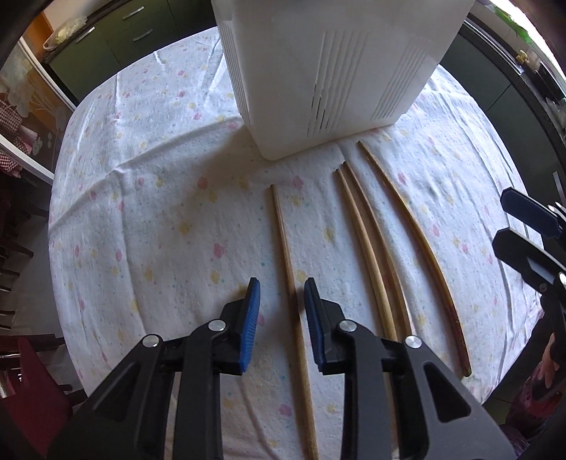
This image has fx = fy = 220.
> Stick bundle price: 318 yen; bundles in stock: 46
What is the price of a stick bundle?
318 yen
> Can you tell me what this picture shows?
A black gripper is held over a cloth-covered table with several thin sticks and a white object on it.
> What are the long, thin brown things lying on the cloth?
Thin sticks, possibly wooden
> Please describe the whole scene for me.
A table is covered with a pale cloth dotted with small pink and yellow prints, and a few slender sticks lie across it near a large white ribbed object. Black gripper fingers reach in from the bottom, and another dark gripper-like part shows at the right. Dark green cabinets and a bit of red furniture can be seen around the table.
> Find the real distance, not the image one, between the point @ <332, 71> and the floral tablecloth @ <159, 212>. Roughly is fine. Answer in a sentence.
A string stretched from the point @ <332, 71> to the floral tablecloth @ <159, 212> would measure 14 centimetres.
